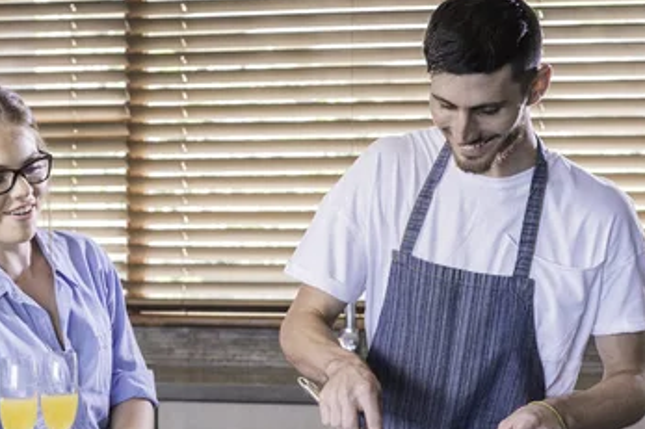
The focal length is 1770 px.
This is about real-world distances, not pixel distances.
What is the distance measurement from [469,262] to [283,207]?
203 centimetres

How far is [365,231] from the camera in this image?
3.06 metres

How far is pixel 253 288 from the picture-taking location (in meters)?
5.03

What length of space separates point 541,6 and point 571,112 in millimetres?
299

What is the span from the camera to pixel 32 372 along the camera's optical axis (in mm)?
2440

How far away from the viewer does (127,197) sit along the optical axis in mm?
5119

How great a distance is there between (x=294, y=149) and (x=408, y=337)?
6.72 ft

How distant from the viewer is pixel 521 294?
2.93m

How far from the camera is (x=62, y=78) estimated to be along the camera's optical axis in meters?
5.18

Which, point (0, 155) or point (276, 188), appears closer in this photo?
point (0, 155)

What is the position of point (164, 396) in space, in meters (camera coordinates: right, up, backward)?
(-0.40, -0.46, -4.46)

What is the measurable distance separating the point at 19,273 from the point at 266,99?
205 centimetres

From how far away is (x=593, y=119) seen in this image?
4.81 meters

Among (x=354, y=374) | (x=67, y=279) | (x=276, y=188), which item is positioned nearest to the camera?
(x=354, y=374)

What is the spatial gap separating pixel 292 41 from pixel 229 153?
1.19 ft

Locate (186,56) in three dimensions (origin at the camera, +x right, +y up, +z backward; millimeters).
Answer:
(-390, 454, -5084)

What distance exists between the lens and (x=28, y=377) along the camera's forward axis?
95.8 inches

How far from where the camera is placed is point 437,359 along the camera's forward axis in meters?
2.98

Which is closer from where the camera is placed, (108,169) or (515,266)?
(515,266)

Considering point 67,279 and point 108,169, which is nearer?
point 67,279

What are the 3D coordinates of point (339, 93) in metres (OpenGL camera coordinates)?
(0.05, 0.34, -4.98)

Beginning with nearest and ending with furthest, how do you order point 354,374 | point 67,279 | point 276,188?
point 354,374
point 67,279
point 276,188

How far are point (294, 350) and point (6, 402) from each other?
634 mm
